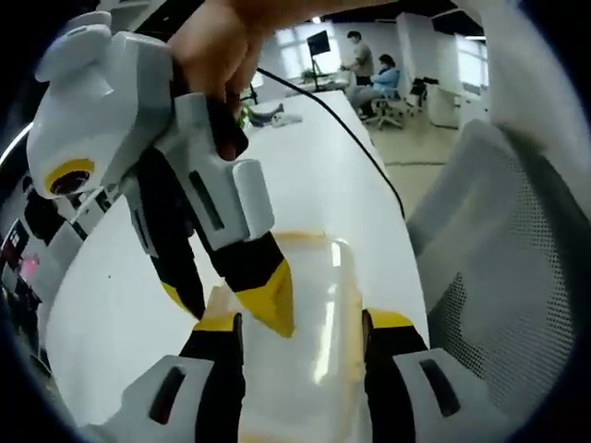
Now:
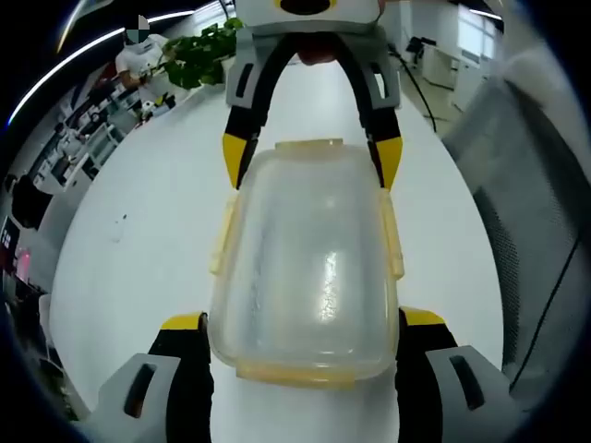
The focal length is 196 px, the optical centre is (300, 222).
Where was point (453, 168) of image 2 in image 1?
[412, 262]
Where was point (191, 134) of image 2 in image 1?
hidden
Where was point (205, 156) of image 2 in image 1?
hidden
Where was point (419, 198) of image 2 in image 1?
[337, 317]
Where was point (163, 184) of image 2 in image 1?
[138, 257]
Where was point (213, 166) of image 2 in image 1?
hidden
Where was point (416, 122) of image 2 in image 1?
[379, 199]
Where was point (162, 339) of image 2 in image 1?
on the gripper
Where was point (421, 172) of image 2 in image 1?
[355, 278]
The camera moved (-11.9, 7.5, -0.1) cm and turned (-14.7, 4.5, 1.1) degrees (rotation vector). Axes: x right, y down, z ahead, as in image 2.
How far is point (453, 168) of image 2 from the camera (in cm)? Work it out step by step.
Match in image 1: (412, 262)
Lens distortion: too large to triangulate
Depth ≈ 22.0 cm
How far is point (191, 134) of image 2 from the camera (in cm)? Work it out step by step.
Match in image 1: hidden, so can't triangulate
Depth ≈ 38.2 cm
